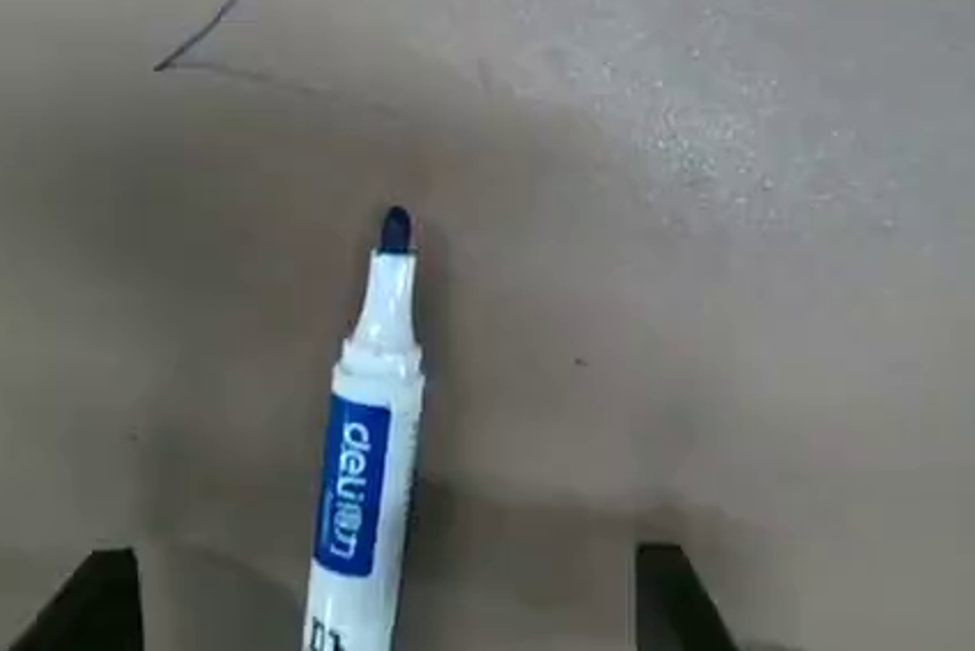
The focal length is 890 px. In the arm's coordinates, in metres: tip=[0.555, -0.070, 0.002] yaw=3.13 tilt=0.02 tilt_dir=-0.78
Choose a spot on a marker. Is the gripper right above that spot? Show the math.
Marker: pixel (355, 475)
Spot straight below the gripper: (395, 557)
Offset right in the picture ≈ -0.005 m
Offset up in the picture ≈ 0.020 m
Picture right, in the arm's axes = (cos(yaw), sin(yaw)) = (cos(3.13), sin(3.13)) = (-1.000, 0.012)
Picture up, in the arm's axes = (-sin(yaw), cos(yaw)) = (-0.012, -1.000)
Move = offset right × picture right + offset up × picture up = -0.005 × (-1.000, 0.012) + 0.020 × (-0.012, -1.000) = (0.005, -0.020) m
Target = tip + move = (0.555, -0.070) + (0.005, -0.020) = (0.560, -0.090) m
Length of the move = √(0.005² + (-0.020)²) = 0.021 m
Lined up (within 0.02 m)? 0.021 ≥ 0.02, so no
